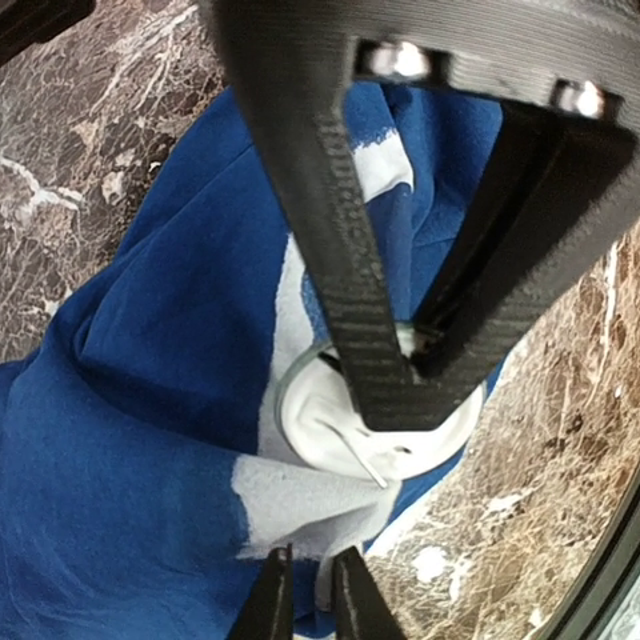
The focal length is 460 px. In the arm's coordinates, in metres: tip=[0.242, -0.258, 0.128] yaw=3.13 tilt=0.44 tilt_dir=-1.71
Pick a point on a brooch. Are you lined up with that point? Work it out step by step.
Brooch: at (312, 424)
Spot straight below the gripper: (314, 563)
Offset right in the image ≈ 0.000 m
Offset up in the image ≈ 0.034 m
Image right, in the arm's axes = (cos(yaw), sin(yaw)) = (cos(3.13), sin(3.13)) = (-1.000, 0.012)
Image up, in the arm's axes = (-sin(yaw), cos(yaw)) = (-0.012, -1.000)
Move = offset right × image right + offset up × image up = 0.000 × (-1.000, 0.012) + 0.034 × (-0.012, -1.000) = (0.000, -0.034) m
Target = tip + move = (0.242, -0.258) + (0.000, -0.034) = (0.242, -0.292) m
Distance to move = √(0.000² + (-0.034)²) = 0.034 m
Lined up (within 0.02 m)? 0.034 ≥ 0.02, so no
